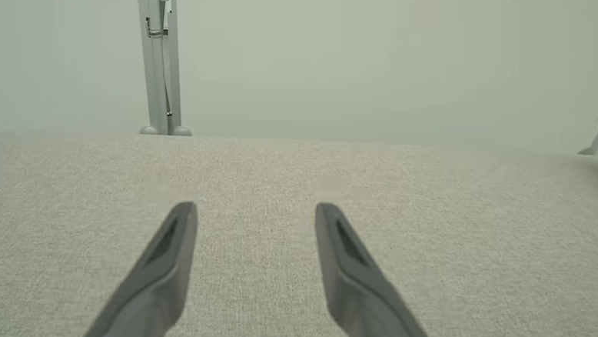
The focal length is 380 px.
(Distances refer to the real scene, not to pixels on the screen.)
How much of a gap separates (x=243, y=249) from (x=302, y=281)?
0.048 m

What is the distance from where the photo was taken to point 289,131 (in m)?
0.798

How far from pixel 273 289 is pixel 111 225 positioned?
5.33 inches

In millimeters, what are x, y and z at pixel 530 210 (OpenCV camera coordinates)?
(210, 39, 368)

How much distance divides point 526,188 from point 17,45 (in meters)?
0.784

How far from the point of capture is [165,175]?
347 mm

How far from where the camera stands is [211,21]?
0.668 meters

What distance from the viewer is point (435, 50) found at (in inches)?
30.13

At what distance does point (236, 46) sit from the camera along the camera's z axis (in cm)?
69.6

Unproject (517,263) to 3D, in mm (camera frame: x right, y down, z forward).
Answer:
(160, 71, 294)

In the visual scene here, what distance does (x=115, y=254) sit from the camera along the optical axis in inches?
9.60

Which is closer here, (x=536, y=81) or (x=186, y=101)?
(x=186, y=101)

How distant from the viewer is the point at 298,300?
0.235 metres

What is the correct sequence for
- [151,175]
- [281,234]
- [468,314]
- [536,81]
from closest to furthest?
[468,314] < [281,234] < [151,175] < [536,81]

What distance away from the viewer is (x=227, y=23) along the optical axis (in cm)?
67.4

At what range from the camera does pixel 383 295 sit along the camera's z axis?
7.8 cm

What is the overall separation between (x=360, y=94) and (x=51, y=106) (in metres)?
0.603

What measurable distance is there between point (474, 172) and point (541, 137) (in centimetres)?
57.9

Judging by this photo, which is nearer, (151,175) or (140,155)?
(151,175)

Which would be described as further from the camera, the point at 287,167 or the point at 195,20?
the point at 195,20

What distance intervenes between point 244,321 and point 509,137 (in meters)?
0.844

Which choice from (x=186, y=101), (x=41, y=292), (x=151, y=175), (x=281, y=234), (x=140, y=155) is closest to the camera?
(x=41, y=292)

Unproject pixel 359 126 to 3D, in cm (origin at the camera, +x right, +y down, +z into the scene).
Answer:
(12.4, -8.6, 81.7)
